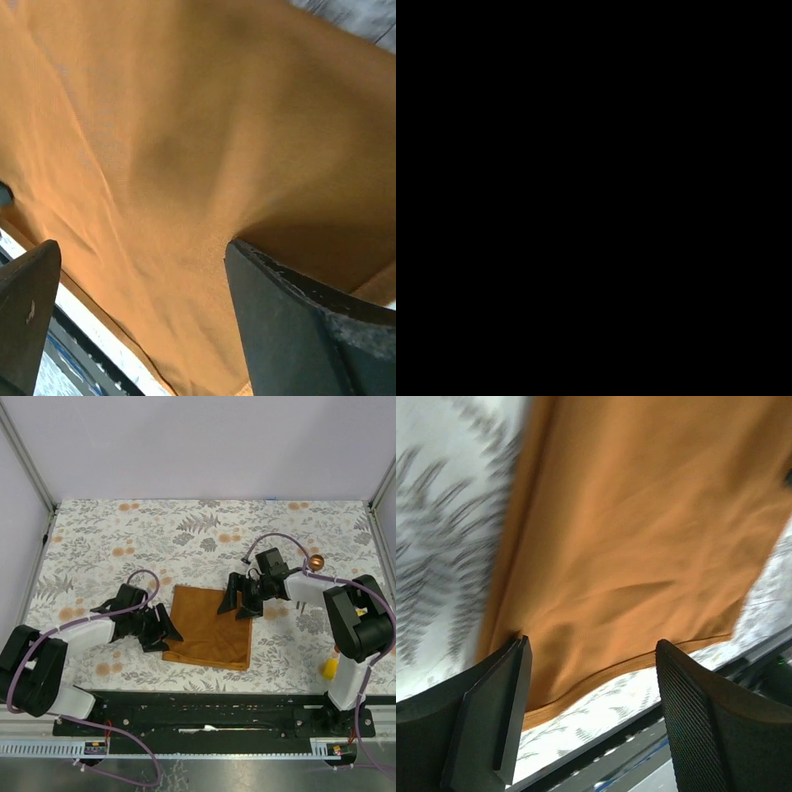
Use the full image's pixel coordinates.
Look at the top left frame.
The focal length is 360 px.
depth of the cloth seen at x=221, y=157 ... 5 in
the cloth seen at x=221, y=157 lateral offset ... 1 in to the right
